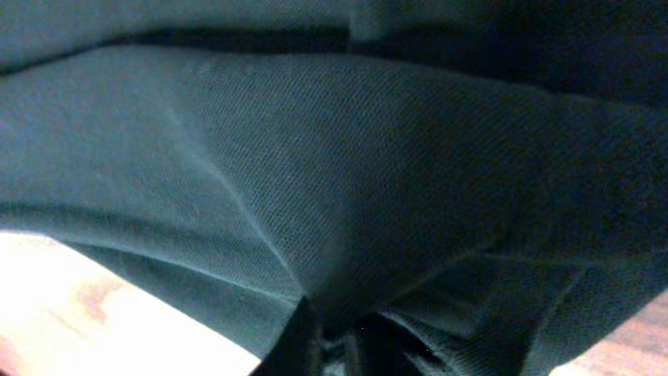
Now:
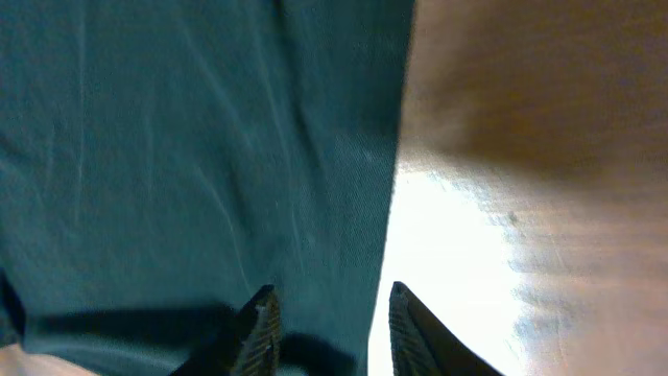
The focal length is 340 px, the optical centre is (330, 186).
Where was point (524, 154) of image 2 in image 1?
out of view
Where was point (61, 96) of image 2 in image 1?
out of view
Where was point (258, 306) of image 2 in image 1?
on the gripper
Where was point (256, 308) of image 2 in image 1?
on the gripper
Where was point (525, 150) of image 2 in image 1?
out of view
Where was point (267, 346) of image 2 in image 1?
on the gripper
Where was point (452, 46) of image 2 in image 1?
out of view
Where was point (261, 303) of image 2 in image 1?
on the gripper
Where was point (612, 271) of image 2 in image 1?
out of view
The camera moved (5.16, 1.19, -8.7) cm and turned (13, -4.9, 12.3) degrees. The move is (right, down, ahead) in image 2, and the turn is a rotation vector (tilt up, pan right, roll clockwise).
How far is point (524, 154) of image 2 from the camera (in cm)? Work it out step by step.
Match in image 1: out of view, so can't triangulate
Estimated depth ≈ 12.3 cm
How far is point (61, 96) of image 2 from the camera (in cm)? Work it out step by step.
Match in image 1: out of view, so can't triangulate
Estimated depth ≈ 22.6 cm
